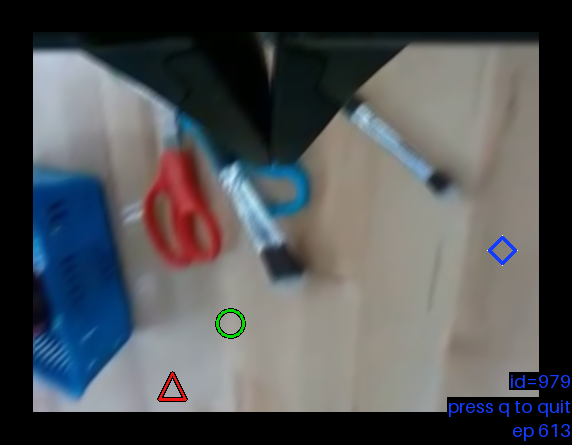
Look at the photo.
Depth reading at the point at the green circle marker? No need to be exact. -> It's roughly 30 cm from the lens.
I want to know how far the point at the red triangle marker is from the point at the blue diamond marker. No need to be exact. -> Best guess: 27 cm.
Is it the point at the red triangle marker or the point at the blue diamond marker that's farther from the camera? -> The point at the red triangle marker sits farther back.
